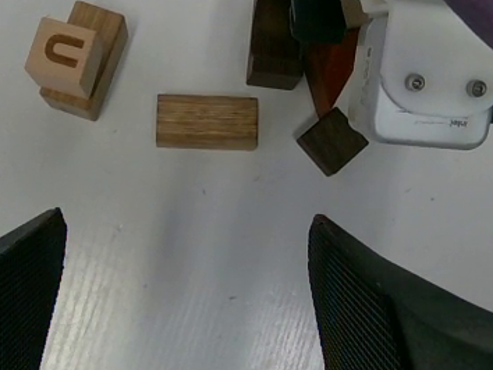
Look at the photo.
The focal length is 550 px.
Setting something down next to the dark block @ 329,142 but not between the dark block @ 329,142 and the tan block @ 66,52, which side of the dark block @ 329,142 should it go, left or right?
Right.
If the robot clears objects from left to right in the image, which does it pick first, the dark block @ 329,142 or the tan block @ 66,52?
The tan block.
